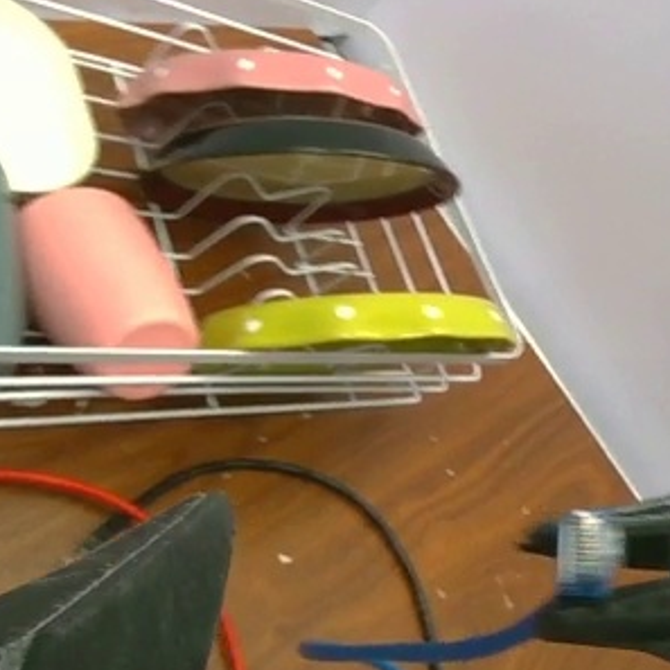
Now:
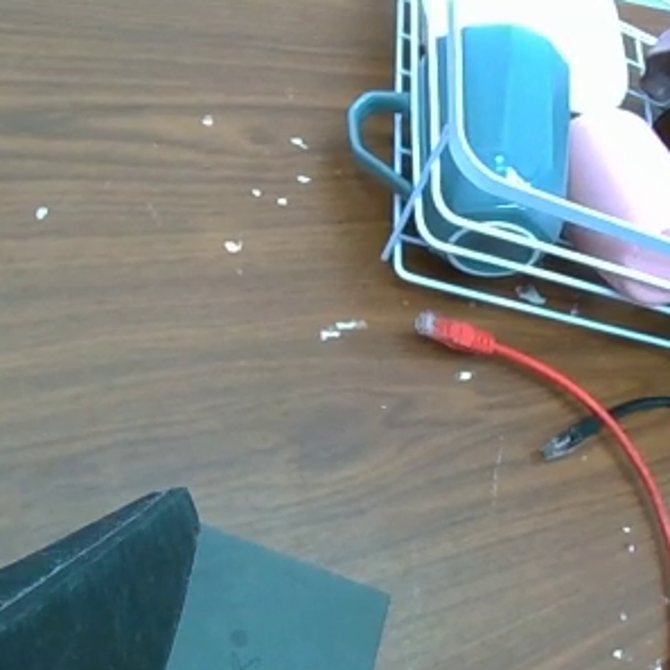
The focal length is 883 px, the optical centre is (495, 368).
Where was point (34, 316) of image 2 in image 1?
out of view
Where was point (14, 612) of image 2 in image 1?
on the gripper
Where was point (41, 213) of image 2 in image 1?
out of view
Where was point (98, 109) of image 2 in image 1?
out of view
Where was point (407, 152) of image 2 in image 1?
out of view
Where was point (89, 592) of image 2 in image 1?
on the gripper
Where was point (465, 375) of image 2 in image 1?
out of view
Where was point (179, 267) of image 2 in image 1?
out of view
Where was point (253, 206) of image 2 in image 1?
out of view
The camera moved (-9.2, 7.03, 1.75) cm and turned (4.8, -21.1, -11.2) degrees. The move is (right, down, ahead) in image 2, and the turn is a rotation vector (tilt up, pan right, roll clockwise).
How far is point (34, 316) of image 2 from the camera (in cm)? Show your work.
Same point in image 1: out of view, so can't triangulate
Estimated depth: about 36.1 cm
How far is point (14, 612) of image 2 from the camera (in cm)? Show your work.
Same point in image 1: it moves with the camera, so can't triangulate
Estimated depth: about 9.3 cm
